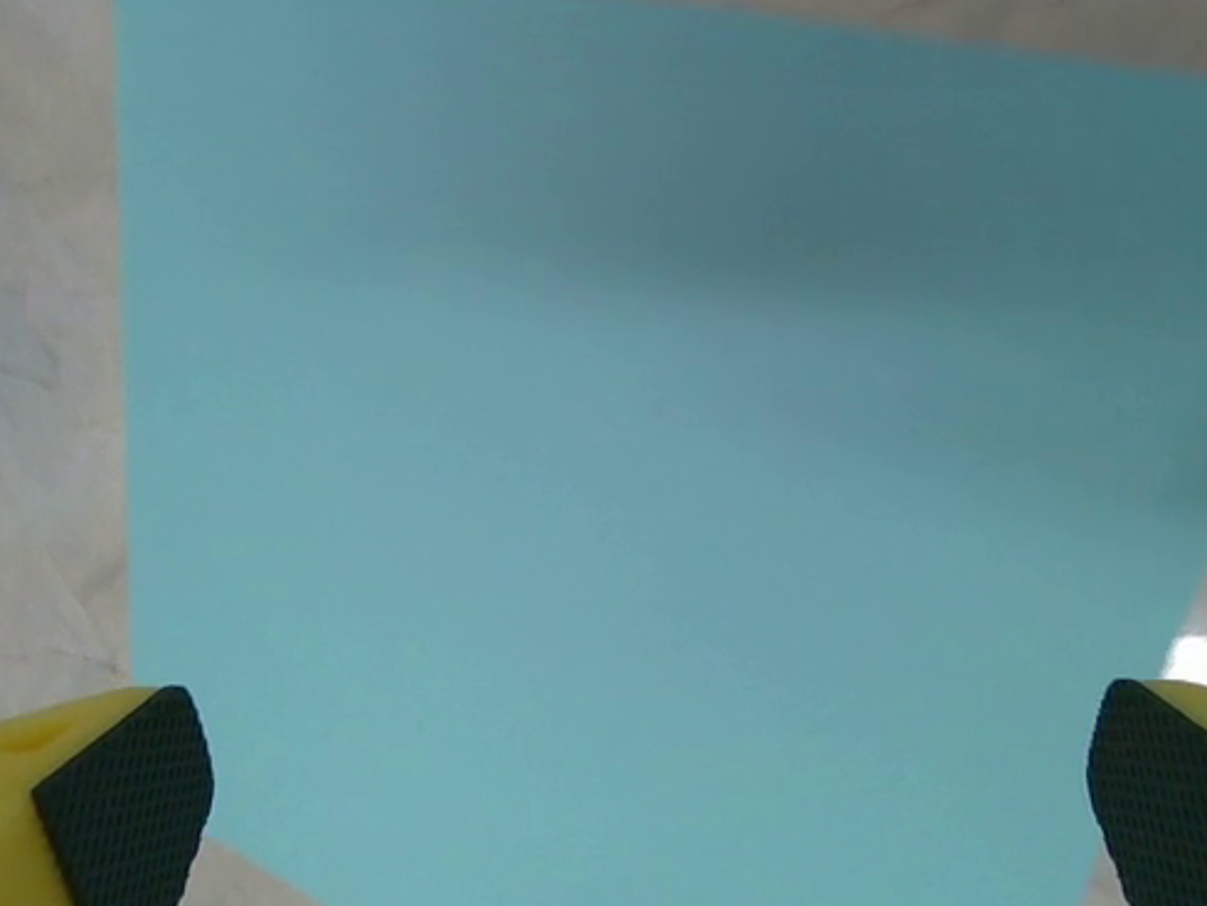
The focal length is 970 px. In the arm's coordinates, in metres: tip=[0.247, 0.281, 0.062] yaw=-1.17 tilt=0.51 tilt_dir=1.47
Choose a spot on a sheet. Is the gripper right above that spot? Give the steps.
Sheet: pixel (693, 414)
Spot straight below the gripper: (804, 539)
Offset right in the image ≈ -0.017 m
Offset up in the image ≈ 0.017 m
Image right, in the arm's axes = (cos(yaw), sin(yaw)) = (cos(-1.17), sin(-1.17)) = (0.390, -0.921)
Image up, in the arm's axes = (-sin(yaw), cos(yaw)) = (0.921, 0.390)
Move = offset right * image right + offset up * image up = -0.017 * (0.390, -0.921) + 0.017 * (0.921, 0.390) = (0.009, 0.022) m
Target = tip + move = (0.247, 0.281) + (0.009, 0.022) = (0.256, 0.303) m
Distance to move = sqrt(0.009^2 + 0.022^2) = 0.024 m
Lined up (within 0.02 m)? 0.024 >= 0.02, so no
